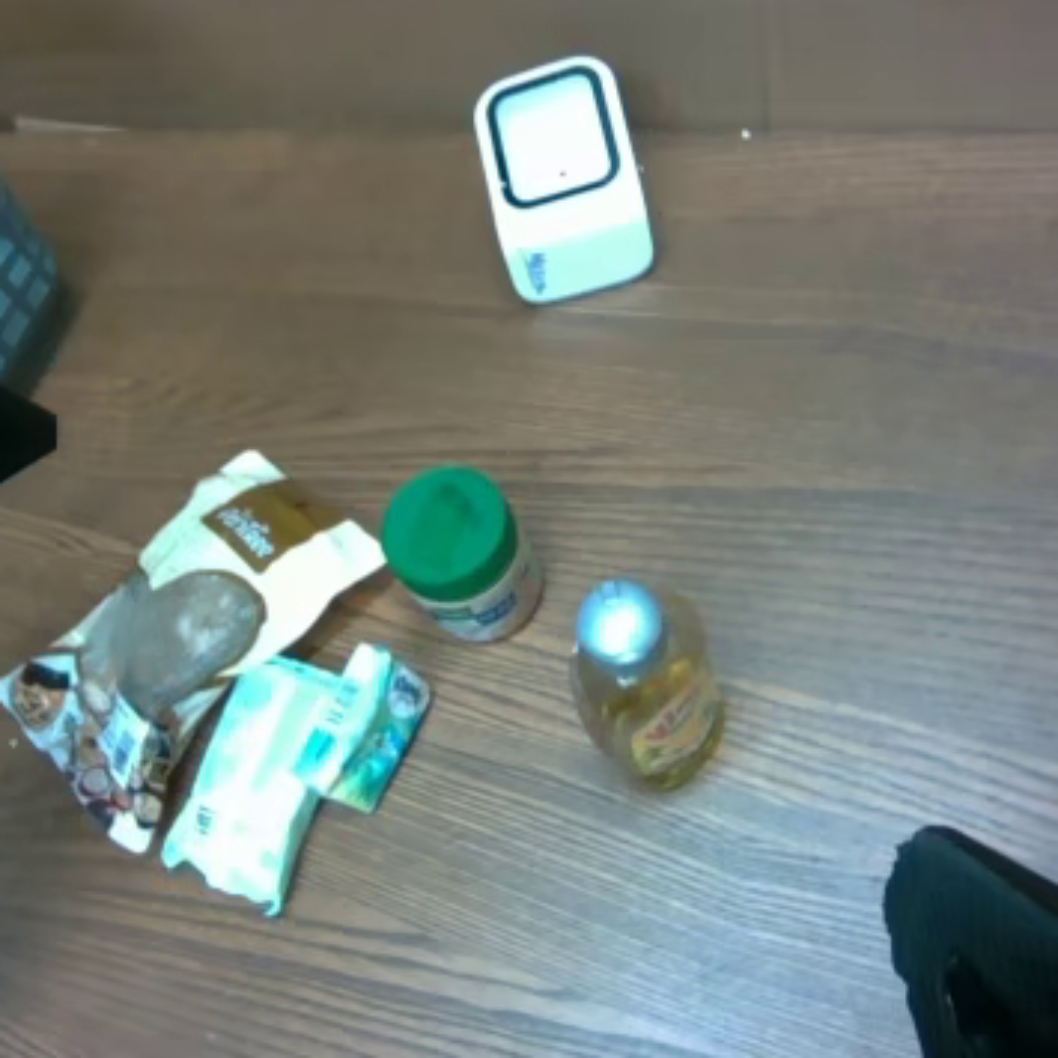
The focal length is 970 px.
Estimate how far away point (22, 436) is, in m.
0.37
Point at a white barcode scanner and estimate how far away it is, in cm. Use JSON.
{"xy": [552, 132], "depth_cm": 58.9}
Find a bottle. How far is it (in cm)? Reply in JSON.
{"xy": [648, 689], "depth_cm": 36.3}
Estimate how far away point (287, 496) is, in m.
0.60
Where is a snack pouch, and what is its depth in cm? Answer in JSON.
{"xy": [248, 564], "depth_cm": 56.3}
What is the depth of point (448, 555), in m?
0.47
